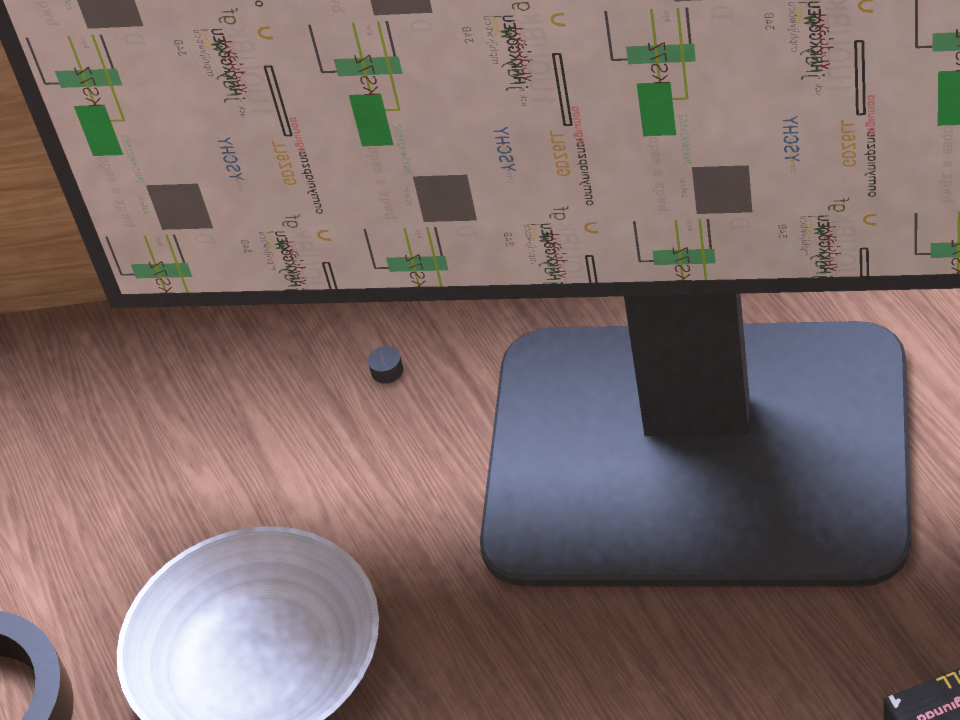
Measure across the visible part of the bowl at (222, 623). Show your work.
Real size: about 13.2 cm
Endpoints: (124, 623), (378, 623)
Apparent size = 378 - 124 = 254 px
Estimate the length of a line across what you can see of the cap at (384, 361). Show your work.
Real size: about 2.1 cm
Endpoints: (380, 347), (390, 382)
Apparent size = sqrt((390 - 380)^2 + (382 - 347)^2) = 36 px
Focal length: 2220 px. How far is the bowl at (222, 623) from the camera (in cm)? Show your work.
Distance = focal length * real size / apparent size = 2220 * 13.2 / 254 = 115.4 cm
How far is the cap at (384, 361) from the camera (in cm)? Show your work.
Distance = focal length * real size / apparent size = 2220 * 2.1 / 36 = 129.5 cm
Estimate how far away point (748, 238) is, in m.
1.04
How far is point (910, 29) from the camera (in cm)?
93.0
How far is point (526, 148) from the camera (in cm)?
100.6
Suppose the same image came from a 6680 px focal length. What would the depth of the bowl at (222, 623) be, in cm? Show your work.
Distance = focal length * real size / apparent size = 6680 * 13.2 / 254 = 347.1 cm
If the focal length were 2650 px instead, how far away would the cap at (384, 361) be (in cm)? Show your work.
Distance = focal length * real size / apparent size = 2650 * 2.1 / 36 = 154.6 cm
